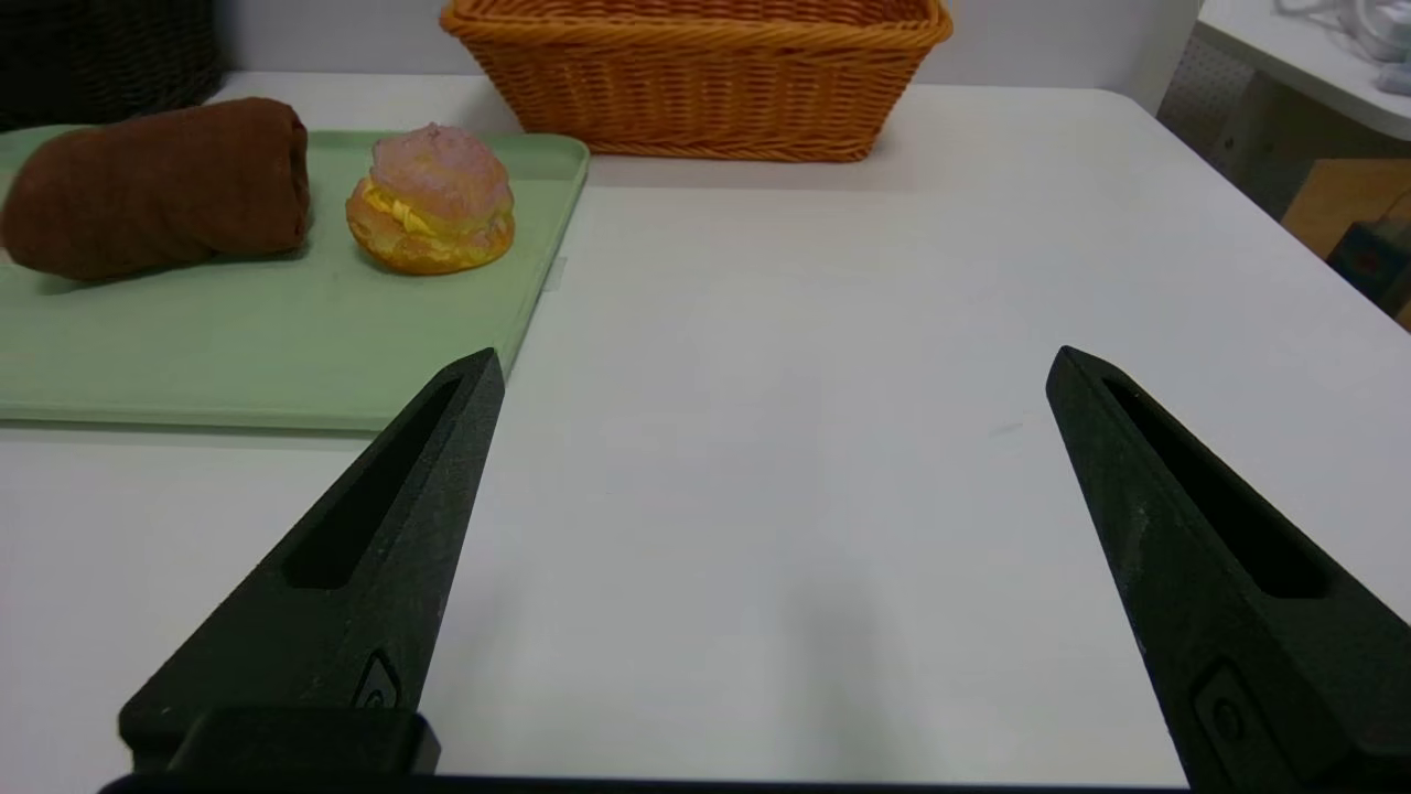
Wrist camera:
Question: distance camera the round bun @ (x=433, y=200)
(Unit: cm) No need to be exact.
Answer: about 32 centimetres

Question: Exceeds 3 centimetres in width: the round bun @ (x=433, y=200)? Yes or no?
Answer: yes

